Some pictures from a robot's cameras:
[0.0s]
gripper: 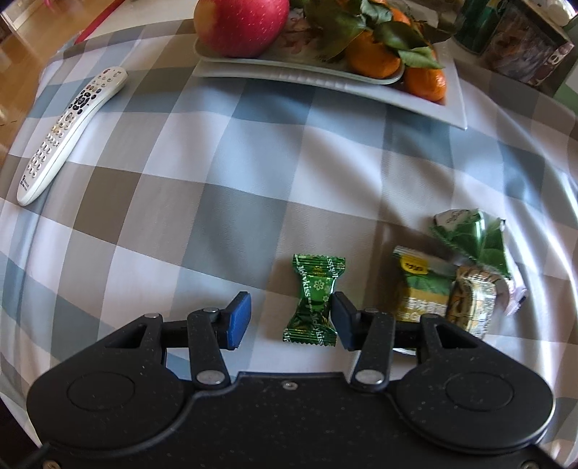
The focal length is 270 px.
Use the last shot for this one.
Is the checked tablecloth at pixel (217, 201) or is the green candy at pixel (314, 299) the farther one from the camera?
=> The checked tablecloth
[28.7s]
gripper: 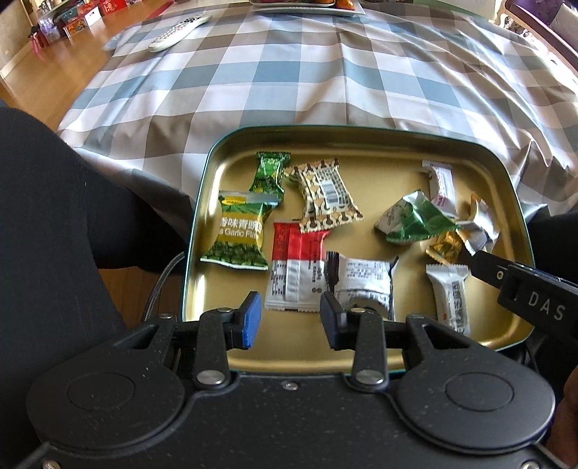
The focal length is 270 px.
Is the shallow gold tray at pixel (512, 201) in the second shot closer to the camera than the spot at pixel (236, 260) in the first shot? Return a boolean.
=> False
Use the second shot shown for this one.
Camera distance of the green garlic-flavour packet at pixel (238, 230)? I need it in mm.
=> 199 mm
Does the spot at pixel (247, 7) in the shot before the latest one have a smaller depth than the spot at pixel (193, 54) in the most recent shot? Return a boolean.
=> True
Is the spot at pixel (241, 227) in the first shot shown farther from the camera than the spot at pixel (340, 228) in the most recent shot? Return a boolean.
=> False
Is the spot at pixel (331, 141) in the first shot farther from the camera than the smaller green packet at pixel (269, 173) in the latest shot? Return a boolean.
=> False
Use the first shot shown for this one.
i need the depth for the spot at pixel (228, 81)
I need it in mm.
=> 212 mm
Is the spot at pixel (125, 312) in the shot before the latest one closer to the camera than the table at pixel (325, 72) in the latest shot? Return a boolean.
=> True
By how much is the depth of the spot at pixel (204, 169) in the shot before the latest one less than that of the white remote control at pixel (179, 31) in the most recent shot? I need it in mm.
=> 188 mm
